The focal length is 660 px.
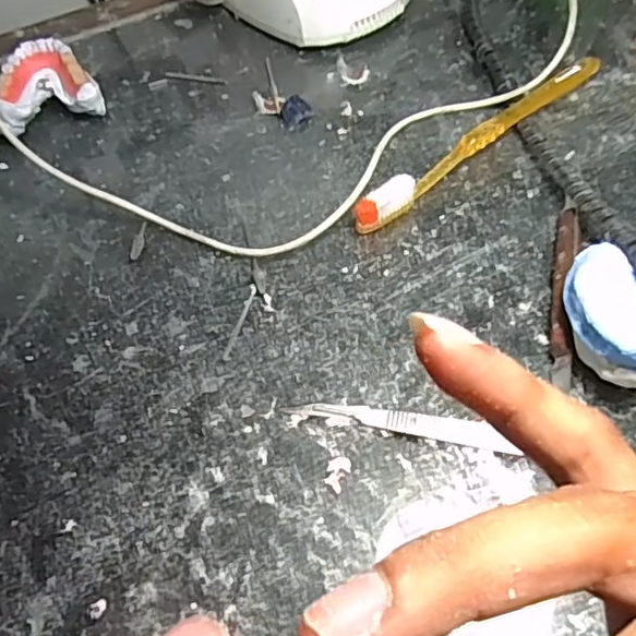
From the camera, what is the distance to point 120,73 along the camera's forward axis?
43.8 cm

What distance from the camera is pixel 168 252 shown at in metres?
0.350

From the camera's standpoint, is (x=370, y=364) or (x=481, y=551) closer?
(x=481, y=551)

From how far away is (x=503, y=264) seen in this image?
1.091 feet

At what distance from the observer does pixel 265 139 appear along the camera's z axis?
0.397m

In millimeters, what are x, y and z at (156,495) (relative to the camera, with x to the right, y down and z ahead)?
(-67, 74, 277)

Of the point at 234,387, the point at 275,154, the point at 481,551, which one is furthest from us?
the point at 275,154

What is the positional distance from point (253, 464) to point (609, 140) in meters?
0.273

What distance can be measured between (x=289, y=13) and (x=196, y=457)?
0.291 metres

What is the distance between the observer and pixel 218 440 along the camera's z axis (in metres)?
0.289

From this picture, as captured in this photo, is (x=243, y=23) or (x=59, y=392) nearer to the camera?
(x=59, y=392)

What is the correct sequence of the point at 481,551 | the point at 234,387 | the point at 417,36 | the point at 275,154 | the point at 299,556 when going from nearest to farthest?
the point at 481,551, the point at 299,556, the point at 234,387, the point at 275,154, the point at 417,36

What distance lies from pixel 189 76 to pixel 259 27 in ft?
0.213

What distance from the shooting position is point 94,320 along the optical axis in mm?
328

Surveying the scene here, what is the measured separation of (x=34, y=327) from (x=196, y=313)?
8.1 cm

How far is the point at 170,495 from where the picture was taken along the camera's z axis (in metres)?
0.276

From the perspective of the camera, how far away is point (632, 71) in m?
0.410

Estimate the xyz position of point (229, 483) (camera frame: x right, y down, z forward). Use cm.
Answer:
(-3.7, 6.9, 27.8)

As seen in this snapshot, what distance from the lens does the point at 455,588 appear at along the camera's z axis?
10.0cm

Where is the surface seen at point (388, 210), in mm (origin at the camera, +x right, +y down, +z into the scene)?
(37, -56, 341)

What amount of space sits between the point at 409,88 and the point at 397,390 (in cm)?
21.3

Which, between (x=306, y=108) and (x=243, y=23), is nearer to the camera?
(x=306, y=108)

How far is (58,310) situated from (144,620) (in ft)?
0.516
